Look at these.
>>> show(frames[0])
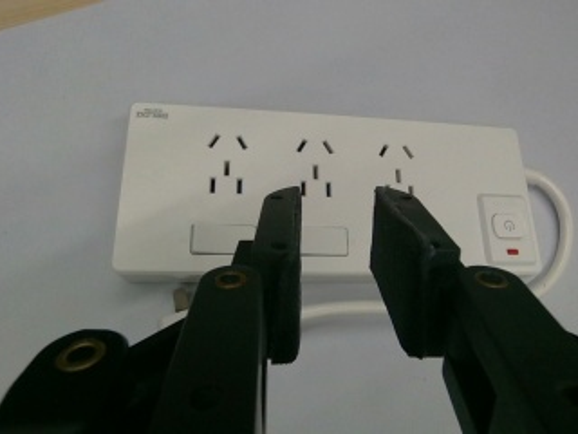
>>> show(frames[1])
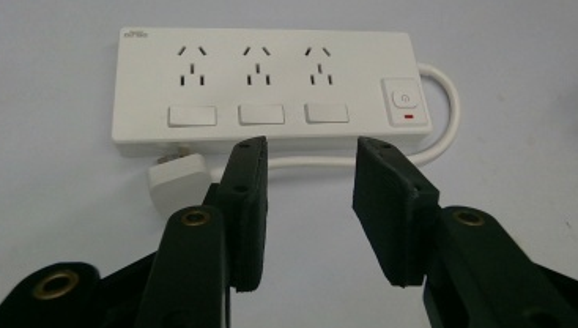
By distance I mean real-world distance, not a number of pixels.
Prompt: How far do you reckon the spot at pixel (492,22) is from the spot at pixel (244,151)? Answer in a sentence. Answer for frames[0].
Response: The distance separating the spot at pixel (492,22) and the spot at pixel (244,151) is roughly 0.213 metres.

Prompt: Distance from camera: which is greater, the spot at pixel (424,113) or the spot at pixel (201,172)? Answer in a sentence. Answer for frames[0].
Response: Comparing how far the spot at pixel (424,113) and the spot at pixel (201,172) are from the camera, the farther is the spot at pixel (424,113).

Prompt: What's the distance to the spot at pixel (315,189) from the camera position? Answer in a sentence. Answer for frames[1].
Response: Judging by eye, the spot at pixel (315,189) is 0.238 metres from the camera.

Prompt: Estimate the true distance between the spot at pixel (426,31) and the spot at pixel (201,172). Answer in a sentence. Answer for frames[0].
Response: The spot at pixel (201,172) lies at a distance from the spot at pixel (426,31) of about 0.187 metres.

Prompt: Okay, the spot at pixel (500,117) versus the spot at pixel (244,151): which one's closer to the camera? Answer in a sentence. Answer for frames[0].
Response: Of the spot at pixel (500,117) and the spot at pixel (244,151), the shallower in depth is the spot at pixel (244,151).

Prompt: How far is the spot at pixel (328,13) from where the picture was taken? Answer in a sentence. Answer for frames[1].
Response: Along the camera's viewing axis, the spot at pixel (328,13) is 0.291 metres out.

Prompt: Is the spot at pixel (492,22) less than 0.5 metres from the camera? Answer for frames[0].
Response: yes

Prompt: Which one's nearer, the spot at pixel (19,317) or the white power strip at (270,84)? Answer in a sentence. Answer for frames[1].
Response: In the depth comparison of the spot at pixel (19,317) and the white power strip at (270,84), the closer one is the spot at pixel (19,317).

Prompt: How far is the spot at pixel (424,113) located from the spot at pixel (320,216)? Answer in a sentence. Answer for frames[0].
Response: Going straight from the spot at pixel (424,113) to the spot at pixel (320,216) covers 0.109 metres.

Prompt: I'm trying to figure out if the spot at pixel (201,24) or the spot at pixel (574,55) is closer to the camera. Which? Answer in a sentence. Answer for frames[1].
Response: When the spot at pixel (201,24) and the spot at pixel (574,55) are compared by distance to the camera, the closer is the spot at pixel (201,24).

